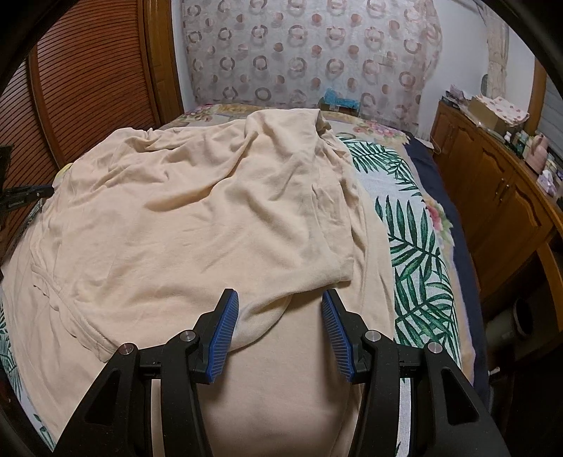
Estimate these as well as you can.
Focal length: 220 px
Depth to the garment at column 210, row 218, please. Use centimeters. Round it. Return JSON.
Answer: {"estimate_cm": 16}
Of the two, the surface at column 442, row 359 and the surface at column 392, row 120, which is closest to the camera? Return JSON.
Answer: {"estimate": "surface at column 442, row 359"}
How much deeper does the surface at column 171, row 101 sit in the image than the surface at column 361, row 327? Use centimeters. Round it. Return JSON.
Answer: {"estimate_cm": 143}
Tell me the distance from the viewpoint to the surface at column 244, row 170. Use centimeters. Round it. Return JSON.
Answer: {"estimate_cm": 18}
How much is the distance from the surface at column 171, row 101 to the garment at column 210, row 218? Use centimeters. Round it. Return JSON.
Answer: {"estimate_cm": 205}
From where this photo was taken, how far away is the surface at column 104, row 335? Use centimeters. Round it. Return JSON.
Answer: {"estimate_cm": 10}
In this photo, does the surface at column 134, row 283 lie less than 5 centimetres from the point the shot was taken from? Return JSON.
Answer: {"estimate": false}
What's the length of the vector from the surface at column 104, row 335 to the surface at column 392, row 120? Use centimeters. Round it. Return JSON.
Answer: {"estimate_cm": 197}
